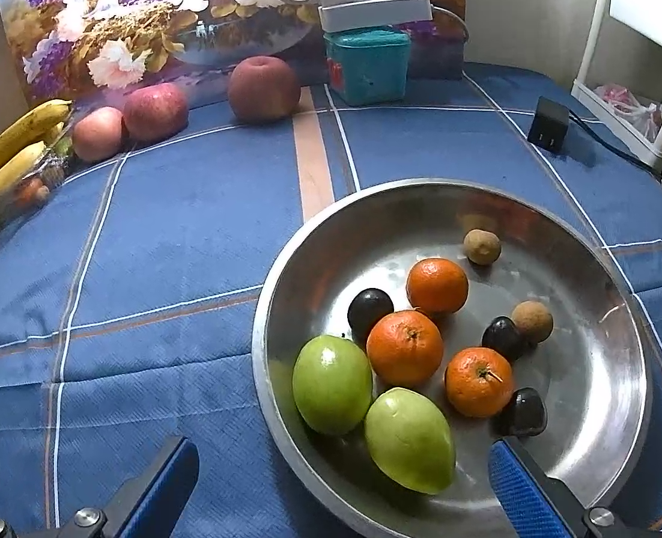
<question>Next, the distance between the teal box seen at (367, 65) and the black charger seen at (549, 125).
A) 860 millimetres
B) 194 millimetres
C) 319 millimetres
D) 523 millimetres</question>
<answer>B)</answer>
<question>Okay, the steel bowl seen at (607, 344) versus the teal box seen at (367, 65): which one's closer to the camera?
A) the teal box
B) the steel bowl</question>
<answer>B)</answer>
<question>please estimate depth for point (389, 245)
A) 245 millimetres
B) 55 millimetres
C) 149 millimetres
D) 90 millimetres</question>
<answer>A)</answer>
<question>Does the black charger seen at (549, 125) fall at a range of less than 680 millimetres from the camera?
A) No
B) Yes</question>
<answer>B)</answer>
